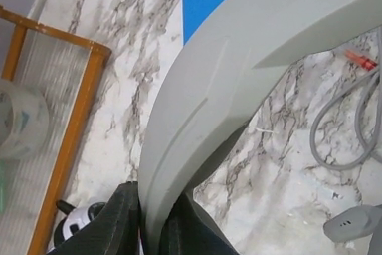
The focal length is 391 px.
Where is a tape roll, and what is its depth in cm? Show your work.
Pixel: (11, 119)
Edges: (12, 82), (12, 159)
Apparent size = 159 - 82 = 77 px
Physical size: about 10.7 cm
Distance = focal length * physical size / apparent size = 391 * 10.7 / 77 = 54.3 cm
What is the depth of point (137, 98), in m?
0.491
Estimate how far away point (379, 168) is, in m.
0.347
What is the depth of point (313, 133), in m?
0.377
